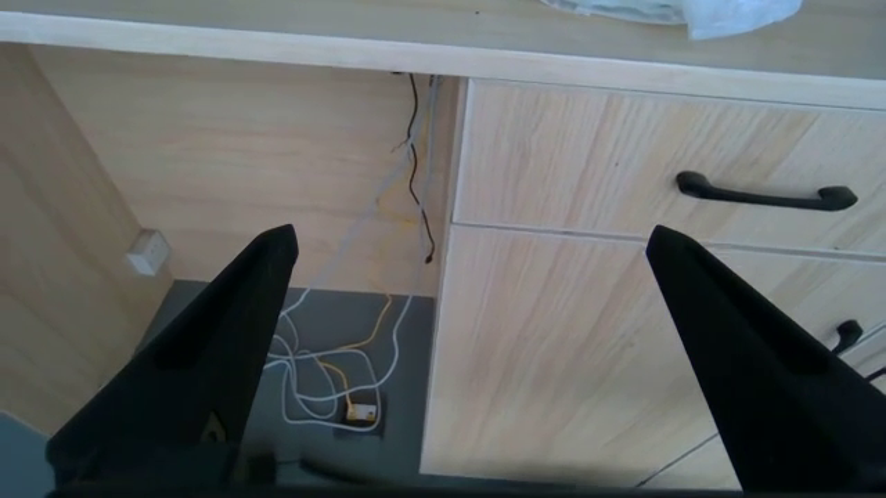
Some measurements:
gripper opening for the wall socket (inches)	3.1
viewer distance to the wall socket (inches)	43.7
